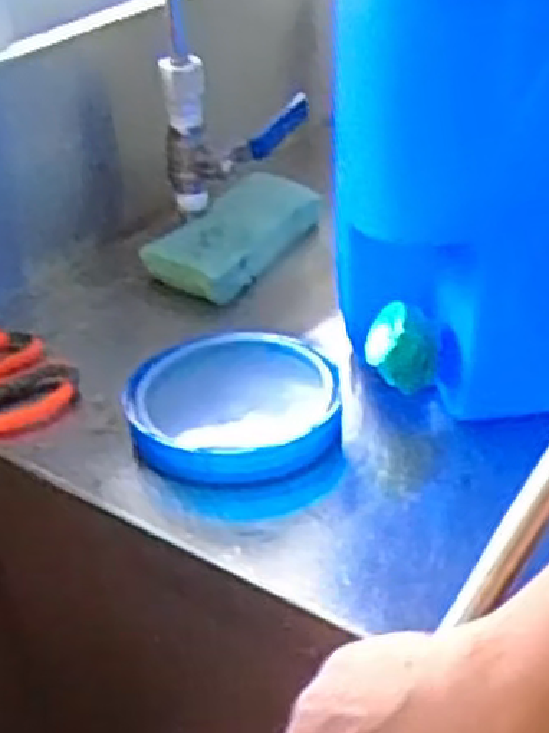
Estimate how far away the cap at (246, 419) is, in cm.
62.9
